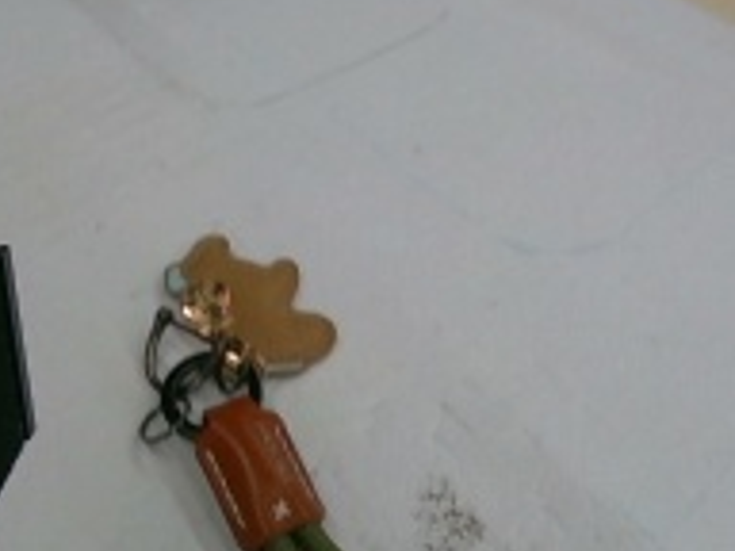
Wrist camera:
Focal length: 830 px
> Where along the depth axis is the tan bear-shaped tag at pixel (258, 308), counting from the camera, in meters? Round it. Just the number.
0.25
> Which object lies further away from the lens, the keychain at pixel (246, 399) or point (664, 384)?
point (664, 384)
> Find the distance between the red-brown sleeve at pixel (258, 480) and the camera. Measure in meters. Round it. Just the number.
0.20
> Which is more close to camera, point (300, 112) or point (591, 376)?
point (591, 376)
